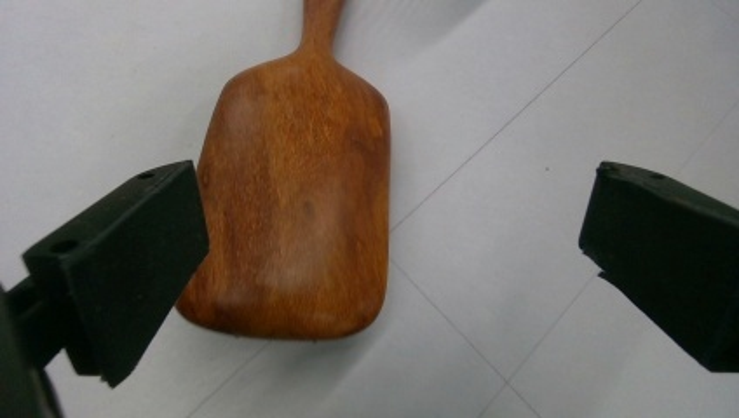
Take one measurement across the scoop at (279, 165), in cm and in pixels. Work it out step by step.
Actual size ≈ 7.8 cm
Edges: (203, 154), (387, 182)
Apparent size = sqrt((387 - 203)^2 + (182 - 154)^2) = 186 px
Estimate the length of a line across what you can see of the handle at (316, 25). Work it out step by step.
Actual size ≈ 1.8 cm
Edges: (303, 24), (336, 27)
Apparent size = sqrt((336 - 303)^2 + (27 - 24)^2) = 33 px
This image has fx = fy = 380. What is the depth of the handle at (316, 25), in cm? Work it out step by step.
Distance from the camera = focal length * actual size / apparent size = 380 * 1.8 / 33 = 20.7 cm
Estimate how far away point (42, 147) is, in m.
0.192
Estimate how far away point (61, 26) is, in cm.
21.4
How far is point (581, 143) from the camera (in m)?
0.223
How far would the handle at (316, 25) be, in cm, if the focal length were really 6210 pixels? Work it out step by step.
Distance from the camera = focal length * actual size / apparent size = 6210 * 1.8 / 33 = 338.7 cm
